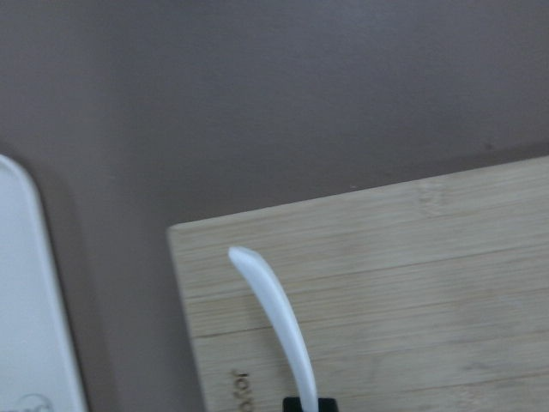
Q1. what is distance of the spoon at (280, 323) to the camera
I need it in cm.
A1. 20.3 cm.

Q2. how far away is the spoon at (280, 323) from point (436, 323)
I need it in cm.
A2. 8.1 cm.

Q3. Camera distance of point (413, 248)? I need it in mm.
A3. 206 mm.

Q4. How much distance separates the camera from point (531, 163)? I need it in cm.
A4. 19.7 cm.

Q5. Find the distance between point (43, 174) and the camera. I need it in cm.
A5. 24.4 cm.

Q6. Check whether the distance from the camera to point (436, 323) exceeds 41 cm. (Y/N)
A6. N.

